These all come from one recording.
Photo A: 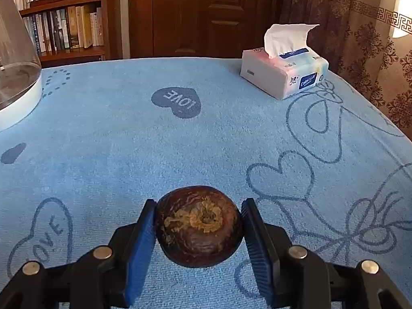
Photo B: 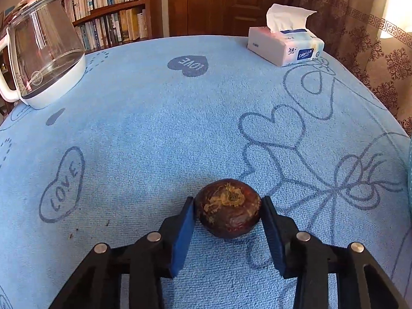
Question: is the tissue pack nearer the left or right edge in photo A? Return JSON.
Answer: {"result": "right"}

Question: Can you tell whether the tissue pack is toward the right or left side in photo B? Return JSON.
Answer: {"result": "right"}

